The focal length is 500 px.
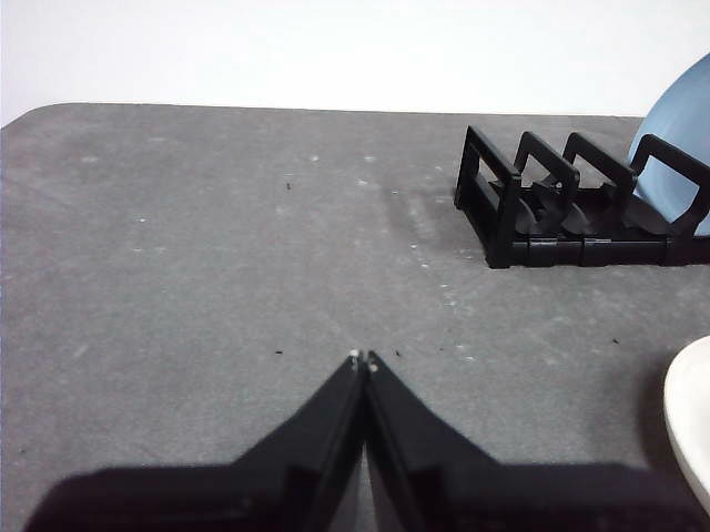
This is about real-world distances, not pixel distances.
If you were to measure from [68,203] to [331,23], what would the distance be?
42.4 cm

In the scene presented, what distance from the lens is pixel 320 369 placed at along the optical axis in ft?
0.975

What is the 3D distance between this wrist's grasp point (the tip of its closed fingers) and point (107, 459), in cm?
17.4

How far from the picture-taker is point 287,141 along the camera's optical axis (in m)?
0.618

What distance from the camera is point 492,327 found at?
339 millimetres

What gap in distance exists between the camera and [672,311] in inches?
14.45

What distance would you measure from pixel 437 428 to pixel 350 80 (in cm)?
70.8

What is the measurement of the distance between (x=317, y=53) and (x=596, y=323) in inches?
21.18

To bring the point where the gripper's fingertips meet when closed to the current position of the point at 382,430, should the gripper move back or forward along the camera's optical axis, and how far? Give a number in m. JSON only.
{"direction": "back", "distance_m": 0.040}

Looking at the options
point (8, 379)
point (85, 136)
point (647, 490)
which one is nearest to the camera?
point (647, 490)

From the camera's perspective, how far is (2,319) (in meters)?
0.316

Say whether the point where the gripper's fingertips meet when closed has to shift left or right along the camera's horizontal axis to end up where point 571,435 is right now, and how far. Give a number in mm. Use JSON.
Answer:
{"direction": "right", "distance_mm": 111}

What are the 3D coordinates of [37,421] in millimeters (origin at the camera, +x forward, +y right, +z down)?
(255, -164, 78)

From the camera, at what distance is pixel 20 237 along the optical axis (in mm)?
396

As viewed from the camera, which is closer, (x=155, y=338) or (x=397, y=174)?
(x=155, y=338)

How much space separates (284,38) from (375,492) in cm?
69.2

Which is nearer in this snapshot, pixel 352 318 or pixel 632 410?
pixel 632 410

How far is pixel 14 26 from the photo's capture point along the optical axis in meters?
0.638

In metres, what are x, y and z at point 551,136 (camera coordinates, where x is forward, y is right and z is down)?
(0.701, 0.262, -0.180)

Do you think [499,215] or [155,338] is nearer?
[155,338]

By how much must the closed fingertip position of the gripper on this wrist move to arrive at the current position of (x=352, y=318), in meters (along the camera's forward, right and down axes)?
(0.205, -0.007, 0.008)

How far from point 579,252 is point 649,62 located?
1.799 feet

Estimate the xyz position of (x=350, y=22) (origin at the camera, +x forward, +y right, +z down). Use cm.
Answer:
(68.9, -1.8, -33.3)

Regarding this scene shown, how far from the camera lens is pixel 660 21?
2.441 ft

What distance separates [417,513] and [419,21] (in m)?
0.738

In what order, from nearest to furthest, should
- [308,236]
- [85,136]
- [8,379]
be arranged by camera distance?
1. [8,379]
2. [308,236]
3. [85,136]

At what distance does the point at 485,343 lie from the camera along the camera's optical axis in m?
0.326
